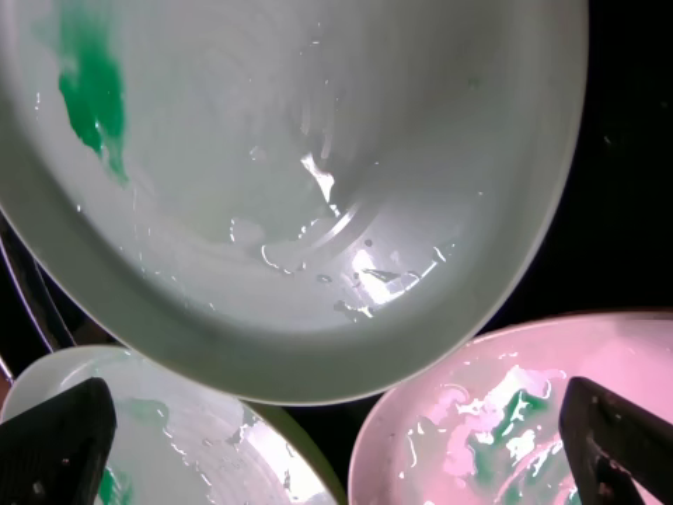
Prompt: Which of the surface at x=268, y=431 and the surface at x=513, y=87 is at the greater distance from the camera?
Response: The surface at x=268, y=431 is more distant.

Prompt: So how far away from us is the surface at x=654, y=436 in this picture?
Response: It's about 7.0 centimetres away.

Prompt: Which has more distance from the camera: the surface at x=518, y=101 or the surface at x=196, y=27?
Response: The surface at x=196, y=27 is the more distant one.

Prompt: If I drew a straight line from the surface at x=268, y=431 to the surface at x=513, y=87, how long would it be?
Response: approx 15.0 centimetres

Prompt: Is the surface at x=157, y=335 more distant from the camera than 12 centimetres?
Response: yep

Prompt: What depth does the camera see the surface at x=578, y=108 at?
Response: The surface at x=578, y=108 sits about 9.0 centimetres away.

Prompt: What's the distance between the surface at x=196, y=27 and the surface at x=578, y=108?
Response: My estimate is 9.6 centimetres.

